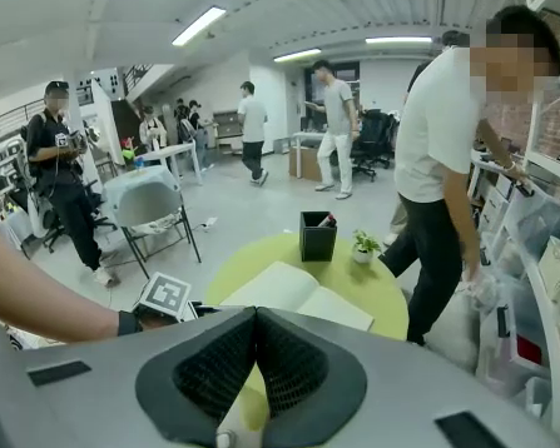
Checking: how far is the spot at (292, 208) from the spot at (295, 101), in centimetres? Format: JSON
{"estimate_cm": 422.8}
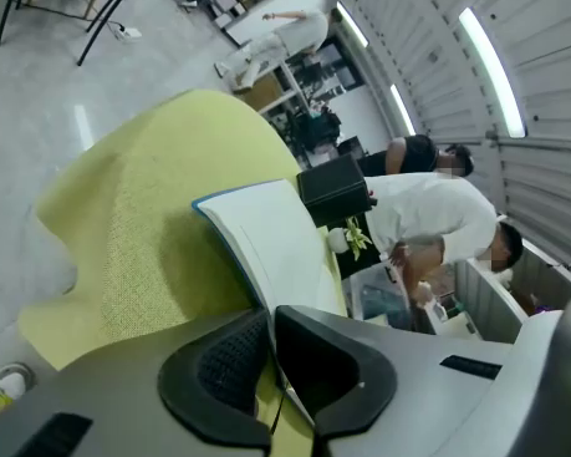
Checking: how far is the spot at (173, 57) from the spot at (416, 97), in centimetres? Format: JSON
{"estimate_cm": 409.5}
